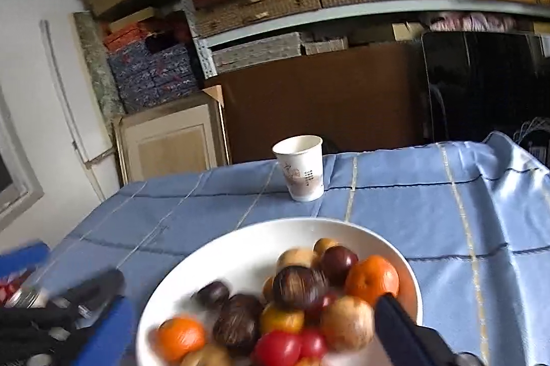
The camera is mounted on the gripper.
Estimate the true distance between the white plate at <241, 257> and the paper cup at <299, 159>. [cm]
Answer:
16.3 cm
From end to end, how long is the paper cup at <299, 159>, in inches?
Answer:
4.0 in
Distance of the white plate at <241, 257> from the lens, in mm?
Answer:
360 mm
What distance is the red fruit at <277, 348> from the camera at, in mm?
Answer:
200 mm
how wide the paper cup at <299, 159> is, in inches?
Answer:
2.3 in
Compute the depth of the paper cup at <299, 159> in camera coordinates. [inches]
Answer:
16.9 in
